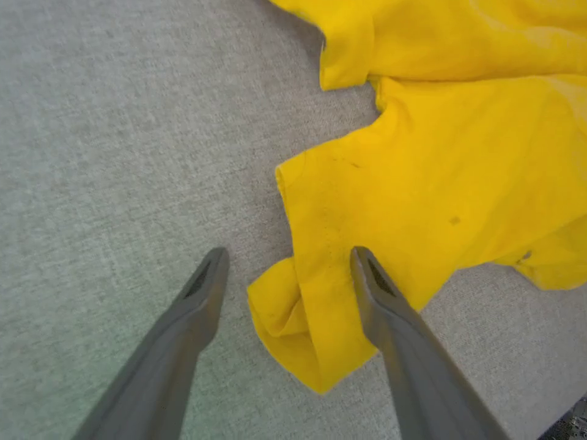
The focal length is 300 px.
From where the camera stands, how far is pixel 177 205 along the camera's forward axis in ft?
0.349

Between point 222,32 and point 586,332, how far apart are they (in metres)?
0.242

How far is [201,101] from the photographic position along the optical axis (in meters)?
0.115

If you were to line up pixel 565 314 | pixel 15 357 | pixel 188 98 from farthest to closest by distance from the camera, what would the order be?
1. pixel 565 314
2. pixel 188 98
3. pixel 15 357

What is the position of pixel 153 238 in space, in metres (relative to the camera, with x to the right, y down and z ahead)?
(-0.047, 0.006, 0.103)

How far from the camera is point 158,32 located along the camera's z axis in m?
0.117

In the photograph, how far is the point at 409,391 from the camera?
6.3 centimetres

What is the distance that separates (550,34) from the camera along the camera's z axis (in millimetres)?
126

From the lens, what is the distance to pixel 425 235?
4.06 inches

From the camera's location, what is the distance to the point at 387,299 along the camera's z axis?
0.257 feet

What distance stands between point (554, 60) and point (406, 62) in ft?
0.245

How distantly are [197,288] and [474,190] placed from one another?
97 mm

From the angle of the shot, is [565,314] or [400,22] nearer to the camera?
[400,22]

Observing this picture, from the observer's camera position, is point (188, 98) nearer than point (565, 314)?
Yes

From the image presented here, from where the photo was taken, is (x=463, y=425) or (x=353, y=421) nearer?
(x=463, y=425)

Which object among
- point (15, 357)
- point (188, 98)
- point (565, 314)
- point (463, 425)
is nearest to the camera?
point (463, 425)

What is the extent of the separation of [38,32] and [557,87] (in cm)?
19.8

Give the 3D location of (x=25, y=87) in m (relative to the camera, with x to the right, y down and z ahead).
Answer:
(-0.094, -0.047, 0.103)

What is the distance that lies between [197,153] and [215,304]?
0.057 meters

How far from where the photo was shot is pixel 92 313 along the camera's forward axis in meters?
0.096

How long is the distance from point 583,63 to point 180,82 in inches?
7.25

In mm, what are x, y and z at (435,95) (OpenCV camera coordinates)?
(57, -50, 117)

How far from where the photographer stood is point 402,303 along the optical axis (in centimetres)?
7.7
